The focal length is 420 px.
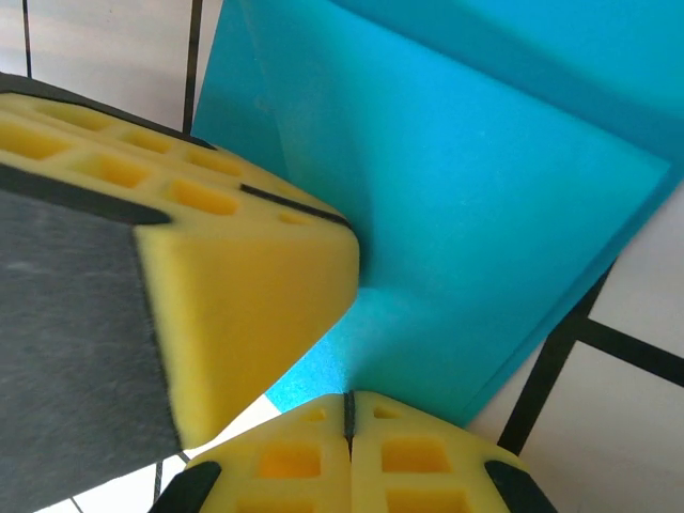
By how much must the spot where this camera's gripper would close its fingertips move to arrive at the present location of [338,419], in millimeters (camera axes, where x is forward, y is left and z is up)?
(-16, 3, 6)

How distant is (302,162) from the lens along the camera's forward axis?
8.9 centimetres

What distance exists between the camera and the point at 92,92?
13.7cm

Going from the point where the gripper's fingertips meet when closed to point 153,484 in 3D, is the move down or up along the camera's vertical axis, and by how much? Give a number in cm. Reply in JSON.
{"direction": "down", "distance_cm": 5.2}

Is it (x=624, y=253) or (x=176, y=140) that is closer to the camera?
(x=624, y=253)

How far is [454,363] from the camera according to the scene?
78mm

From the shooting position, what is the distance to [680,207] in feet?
0.18

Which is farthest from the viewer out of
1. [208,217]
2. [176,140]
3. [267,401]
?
[267,401]

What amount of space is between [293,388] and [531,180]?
2.84 inches

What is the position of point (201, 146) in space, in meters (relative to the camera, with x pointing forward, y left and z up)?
(0.088, 0.029, 0.024)

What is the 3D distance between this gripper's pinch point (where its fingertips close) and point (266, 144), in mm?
64

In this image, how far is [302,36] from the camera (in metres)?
0.08

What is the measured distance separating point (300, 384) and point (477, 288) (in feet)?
0.17

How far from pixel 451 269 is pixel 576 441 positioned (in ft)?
0.11

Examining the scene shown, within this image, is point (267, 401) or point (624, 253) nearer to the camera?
point (624, 253)

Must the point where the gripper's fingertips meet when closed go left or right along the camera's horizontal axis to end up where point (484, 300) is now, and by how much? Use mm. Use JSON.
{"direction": "right", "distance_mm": 23}

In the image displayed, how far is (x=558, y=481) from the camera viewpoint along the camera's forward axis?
0.235 feet

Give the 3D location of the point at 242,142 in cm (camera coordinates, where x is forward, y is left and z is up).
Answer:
(10.1, 2.4, 2.8)

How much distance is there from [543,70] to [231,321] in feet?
0.19

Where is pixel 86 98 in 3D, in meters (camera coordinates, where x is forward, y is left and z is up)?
(0.087, 0.053, 0.034)

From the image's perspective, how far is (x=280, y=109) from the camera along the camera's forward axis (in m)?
0.09

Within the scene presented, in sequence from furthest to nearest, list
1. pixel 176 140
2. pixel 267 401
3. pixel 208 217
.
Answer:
1. pixel 267 401
2. pixel 176 140
3. pixel 208 217

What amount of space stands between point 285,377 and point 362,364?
25mm

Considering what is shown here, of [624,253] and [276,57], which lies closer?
[624,253]

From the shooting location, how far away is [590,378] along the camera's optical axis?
66 millimetres

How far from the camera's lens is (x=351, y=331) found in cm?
9.0
